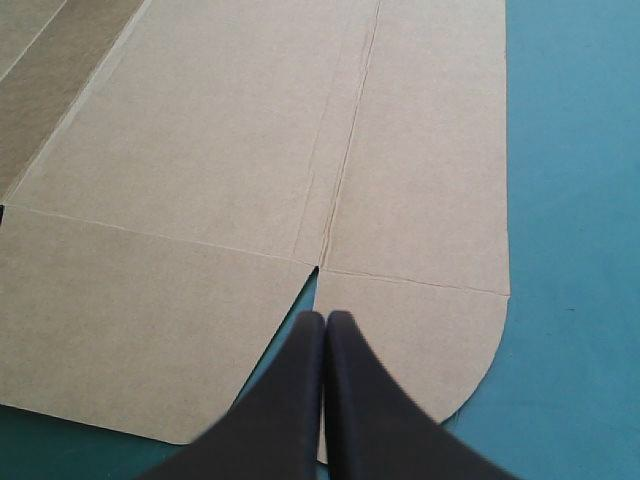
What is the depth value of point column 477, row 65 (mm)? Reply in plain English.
The scene depth at point column 477, row 65 is 358 mm.

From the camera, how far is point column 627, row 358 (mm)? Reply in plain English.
Along the camera's viewing axis, point column 627, row 358 is 235 mm out.

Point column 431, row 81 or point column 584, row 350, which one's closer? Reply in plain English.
Comparing how far point column 584, row 350 and point column 431, row 81 are from the camera, the nearer is point column 584, row 350.

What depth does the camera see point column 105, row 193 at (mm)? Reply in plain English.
Point column 105, row 193 sits 302 mm from the camera.

